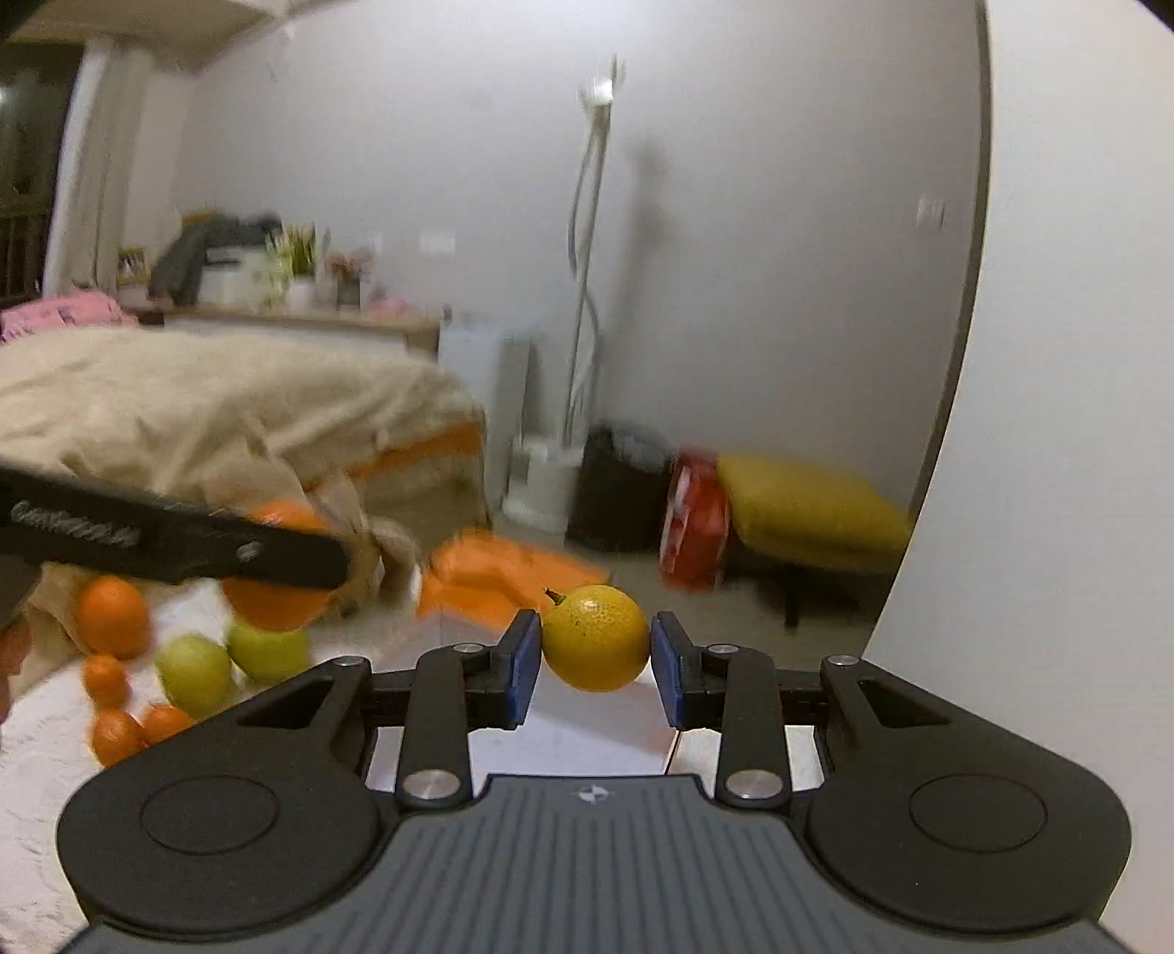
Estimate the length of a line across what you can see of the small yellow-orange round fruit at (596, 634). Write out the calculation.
Actual size ≈ 2.7 cm
Opposite edges: (596, 585), (596, 691)
Size in pixels = 691 − 585 = 106 px
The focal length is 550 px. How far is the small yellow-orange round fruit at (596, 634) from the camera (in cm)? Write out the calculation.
Depth = focal length × actual size / size in pixels = 550 × 2.7 / 106 = 14.0 cm
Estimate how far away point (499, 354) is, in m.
1.736
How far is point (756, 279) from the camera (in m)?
1.674
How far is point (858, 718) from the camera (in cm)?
6.7
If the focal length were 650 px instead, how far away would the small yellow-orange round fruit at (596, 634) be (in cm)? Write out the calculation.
Depth = focal length × actual size / size in pixels = 650 × 2.7 / 106 = 16.6 cm
